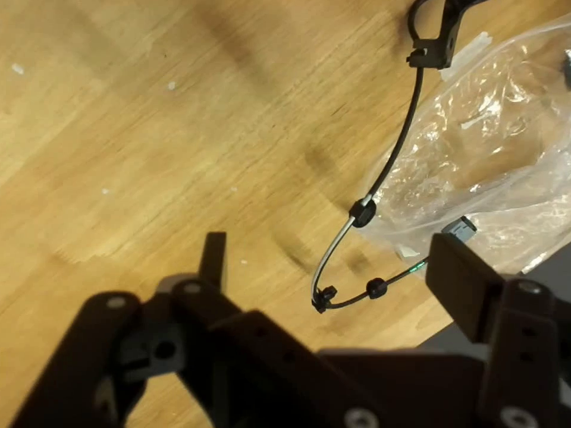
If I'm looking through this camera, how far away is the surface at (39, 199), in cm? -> approximately 26.5cm
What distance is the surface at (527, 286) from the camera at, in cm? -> approximately 12.4cm
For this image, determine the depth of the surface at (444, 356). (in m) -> approximately 0.098m
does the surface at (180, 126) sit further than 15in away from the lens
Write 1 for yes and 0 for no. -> 0
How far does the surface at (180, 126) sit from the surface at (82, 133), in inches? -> approximately 2.3in
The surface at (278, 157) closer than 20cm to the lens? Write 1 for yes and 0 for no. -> 0
